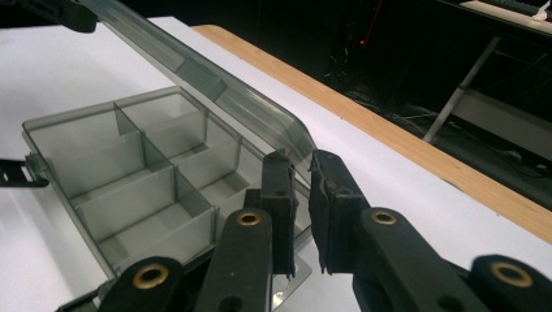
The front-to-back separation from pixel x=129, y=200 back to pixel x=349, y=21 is 1.53 m.
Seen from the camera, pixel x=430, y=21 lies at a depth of 1.33 m.
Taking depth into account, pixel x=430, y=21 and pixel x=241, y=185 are 1.48 m apart.
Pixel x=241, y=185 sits 0.26 m from the camera.
